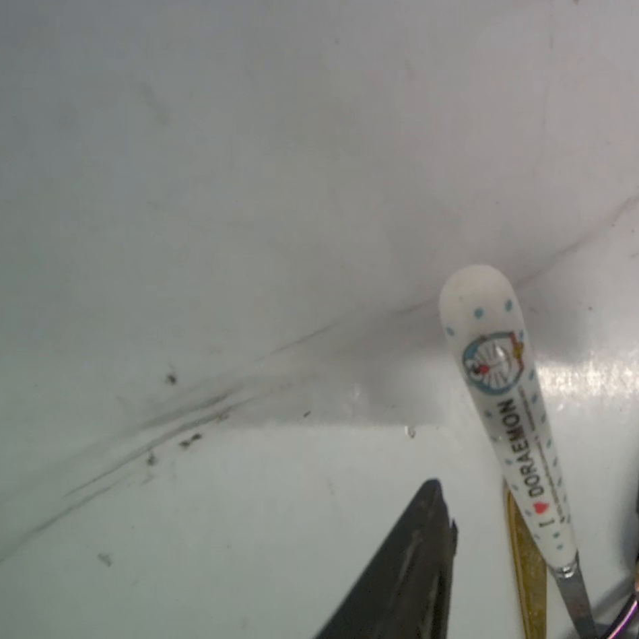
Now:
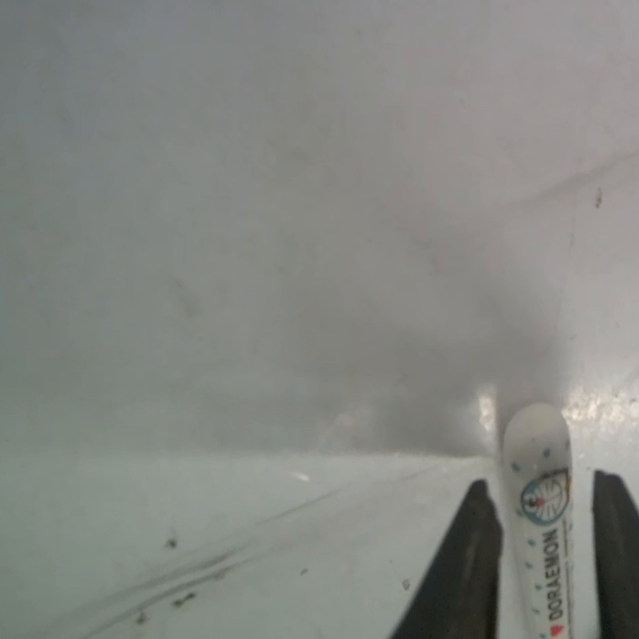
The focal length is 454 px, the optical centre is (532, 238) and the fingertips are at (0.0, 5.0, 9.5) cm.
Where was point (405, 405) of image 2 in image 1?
[392, 234]
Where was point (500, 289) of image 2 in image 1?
[479, 99]
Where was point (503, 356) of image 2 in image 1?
[489, 176]
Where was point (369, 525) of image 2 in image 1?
[367, 365]
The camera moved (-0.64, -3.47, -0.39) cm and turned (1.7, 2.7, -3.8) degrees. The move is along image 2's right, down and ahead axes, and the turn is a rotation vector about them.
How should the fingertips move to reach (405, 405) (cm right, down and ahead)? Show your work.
In image 1: (392, 234)
Lens distortion: small
Without the rotation = (392, 234) rotated by (-1.7, -2.7, 3.8) degrees = (368, 237)
Shift in y = 237 - 405 = -168 px
Pixels from centre = 237 - 238 = -1 px
Depth = (focal length * move down - pixels from centre * move ahead) / shift = (454 * (-3.47) - (-1) * (-0.39)) / (-168) = (-1575.38 - 0.39) / (-168) = -1575.77 / (-168) = 9.4 cm
Right of the camera: about -2.6 cm
Down from the camera: about 3.2 cm
Offset = (right, down, depth) - fingertips = (-2.6, 3.2, 9.4) - (0.0, 5.0, 9.5) = (-2.6, -1.8, -0.1) cm
If I closed now, would that point be between the fingertips? maybe
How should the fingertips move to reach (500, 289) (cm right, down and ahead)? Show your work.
In image 1: (479, 99)
Lens distortion: small
Without the rotation = (479, 99) rotated by (-1.7, -2.7, 3.8) degrees = (467, 109)
Shift in y = 109 - 289 = -180 px
Pixels from centre = 109 - 238 = -129 px
Depth = (focal length * move down - pixels from centre * move ahead) / shift = (454 * (-3.47) - (-129) * (-0.39)) / (-180) = (-1575.38 - 50.31) / (-180) = -1625.69 / (-180) = 9.0 cm
Right of the camera = (x - centre x) * depth / focal length = (500 - 532) * 9.0 / 454 = -0.6 cm
Down from the camera = (y - centre y) * depth / focal length = (289 - 238) * 9.0 / 454 = 1.0 cm
Offset = (right, down, depth) - fingertips = (-0.6, 1.0, 9.0) - (0.0, 5.0, 9.5) = (-0.6, -4.0, -0.5) cm
If I closed now, would that point be between the fingertips? no
